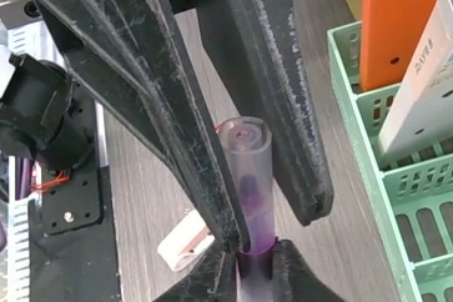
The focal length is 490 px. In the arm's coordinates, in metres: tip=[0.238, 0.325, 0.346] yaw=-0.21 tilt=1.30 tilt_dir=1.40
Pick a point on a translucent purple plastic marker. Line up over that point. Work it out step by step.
Translucent purple plastic marker: at (245, 136)
Where the gripper would land: (256, 251)
Error right in the image: about 0.007 m (measured in the arm's xy plane; from this camera angle, the point appears left of the landing spot)
Error up in the image: about 0.012 m
Image right, in the arm's axes = (cos(yaw), sin(yaw)) = (cos(-0.21), sin(-0.21)) = (0.978, -0.208)
Image up, in the arm's axes = (-sin(yaw), cos(yaw)) = (0.208, 0.978)
Move = error right * image right + error up * image up = 0.007 * (0.978, -0.208) + 0.012 * (0.208, 0.978) = (0.009, 0.010) m
New position = tip + move = (0.238, 0.325) + (0.009, 0.010) = (0.247, 0.335) m
Length of the move = sqrt(0.009^2 + 0.010^2) = 0.013 m
Lined up to begin with (within 0.02 m)? 0.013 < 0.02, so yes
